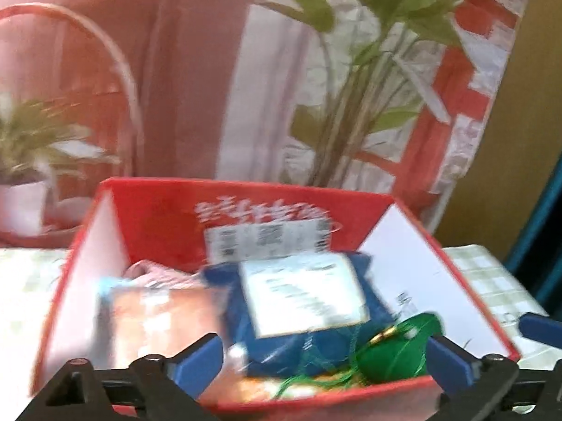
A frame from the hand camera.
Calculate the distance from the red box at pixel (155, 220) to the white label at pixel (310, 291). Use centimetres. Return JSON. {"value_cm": 16.8}
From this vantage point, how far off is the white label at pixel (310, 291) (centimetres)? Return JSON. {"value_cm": 27.0}
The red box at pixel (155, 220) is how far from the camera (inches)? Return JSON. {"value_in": 12.1}
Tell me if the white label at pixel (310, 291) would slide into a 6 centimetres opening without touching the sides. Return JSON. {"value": false}
